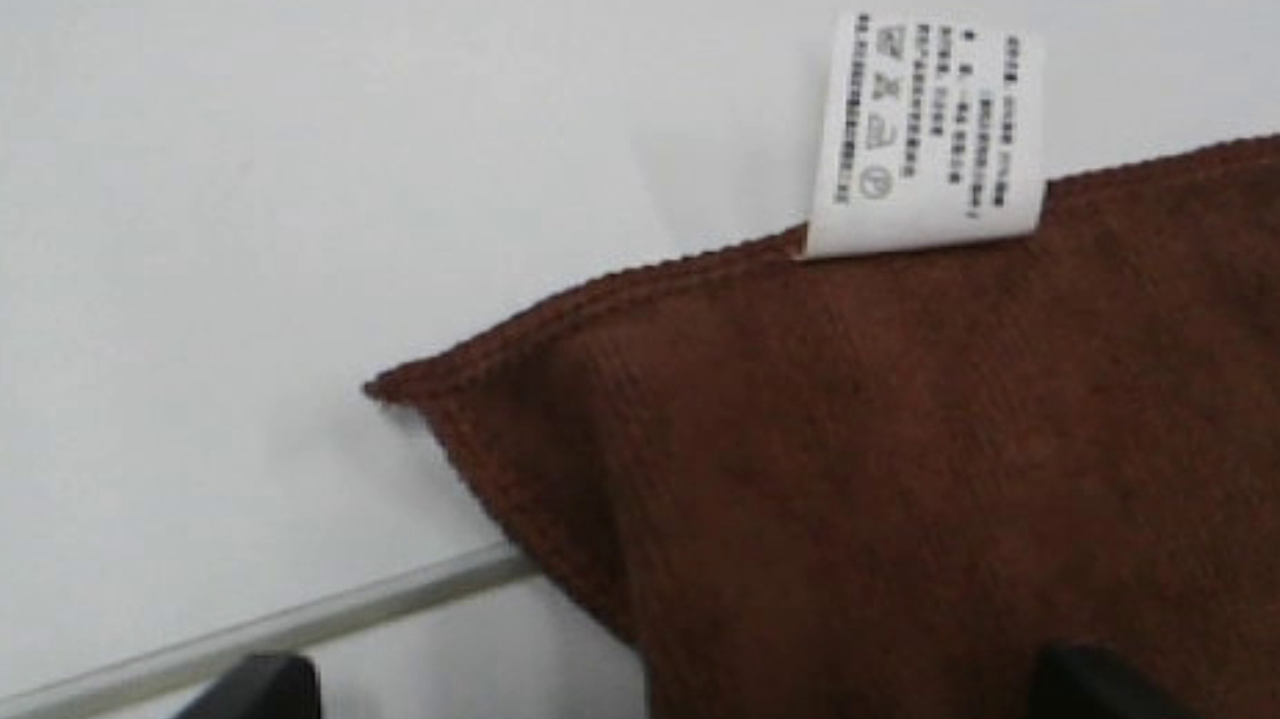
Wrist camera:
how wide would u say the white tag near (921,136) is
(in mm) Something like 26 mm.
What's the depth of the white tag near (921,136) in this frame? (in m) That's 0.162 m.
